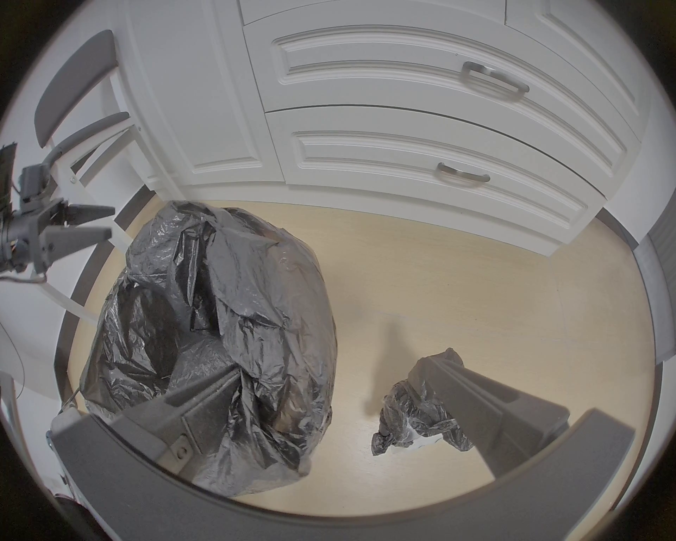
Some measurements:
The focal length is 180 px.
> Camera-to-spot at pixel 353,201 range, in cm? Leave out the unit.
44.5
> Report the depth value at the spot at pixel 391,203. Give it in cm. Leave out the unit.
41.7
> In this picture, how far from the camera is the spot at pixel 355,386, in cm? Leave out the unit.
27.4
